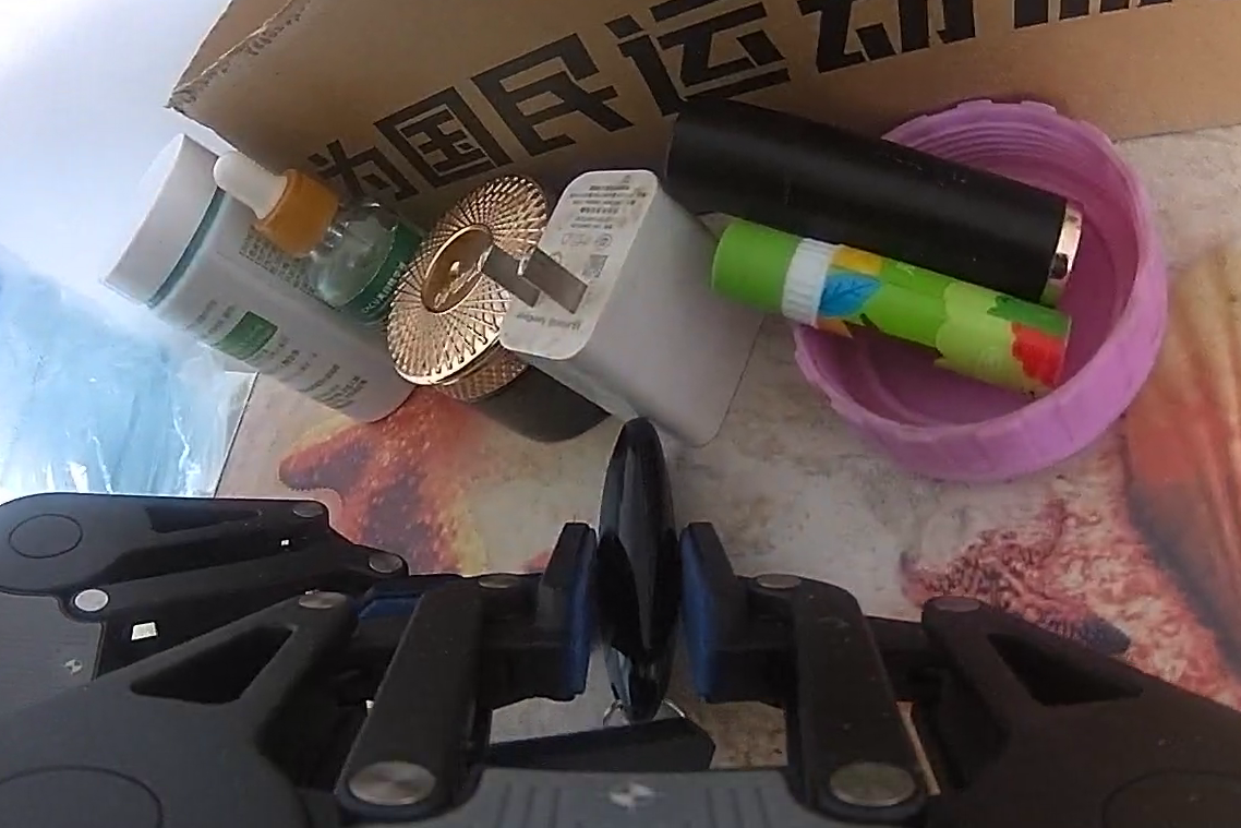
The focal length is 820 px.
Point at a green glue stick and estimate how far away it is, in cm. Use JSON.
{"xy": [999, 339], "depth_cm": 12.8}
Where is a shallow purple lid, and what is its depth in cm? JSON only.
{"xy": [1035, 147], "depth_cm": 14.1}
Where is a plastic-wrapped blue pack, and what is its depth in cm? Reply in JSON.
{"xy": [11, 383], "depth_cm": 50.1}
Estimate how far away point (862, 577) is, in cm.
14.9
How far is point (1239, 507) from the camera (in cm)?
10.9
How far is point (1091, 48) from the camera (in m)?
0.128
